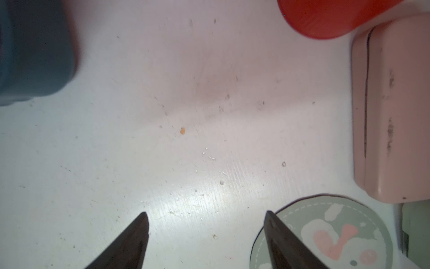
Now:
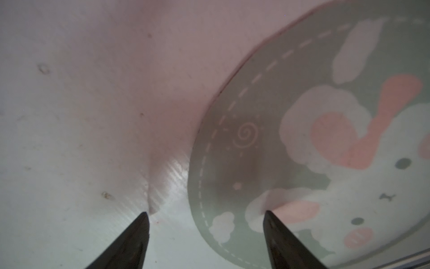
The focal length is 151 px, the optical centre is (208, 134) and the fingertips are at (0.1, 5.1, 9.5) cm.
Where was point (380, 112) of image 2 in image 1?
[342, 236]
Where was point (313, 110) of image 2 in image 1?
[316, 227]
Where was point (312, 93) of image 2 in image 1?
[316, 221]
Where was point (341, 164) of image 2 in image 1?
[326, 254]
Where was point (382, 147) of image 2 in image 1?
[344, 252]
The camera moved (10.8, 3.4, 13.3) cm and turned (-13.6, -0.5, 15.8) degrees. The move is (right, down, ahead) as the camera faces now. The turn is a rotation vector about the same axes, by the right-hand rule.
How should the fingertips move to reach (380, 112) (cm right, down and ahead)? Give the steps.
In image 1: (342, 236)
Lens distortion: small, but non-square pixels can throw off triangulation
Estimated depth ≈ 8.1 cm
Right of the camera = (x − centre x) × depth ÷ focal length = (380 − 208) × 8.1 ÷ 151 = 9.2 cm
Down from the camera = (y − centre y) × depth ÷ focal length = (112 − 134) × 8.1 ÷ 151 = -1.2 cm
Offset = (right, down, depth) − fingertips = (9.2, -1.2, 8.1) − (0.1, 5.1, 9.5) = (9.1, -6.3, -1.4) cm
Would closing now pinch that exact spot? no
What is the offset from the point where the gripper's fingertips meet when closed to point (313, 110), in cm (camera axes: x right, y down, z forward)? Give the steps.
In image 1: (316, 227)
Lens distortion: small, but non-square pixels can throw off triangulation
Estimated depth ≈ 7.9 cm
Right of the camera = (x − centre x) × depth ÷ focal length = (313 − 208) × 7.9 ÷ 151 = 5.5 cm
Down from the camera = (y − centre y) × depth ÷ focal length = (110 − 134) × 7.9 ÷ 151 = -1.3 cm
Offset = (right, down, depth) − fingertips = (5.5, -1.3, 7.9) − (0.1, 5.1, 9.5) = (5.4, -6.4, -1.6) cm
Would closing now pinch that exact spot? no
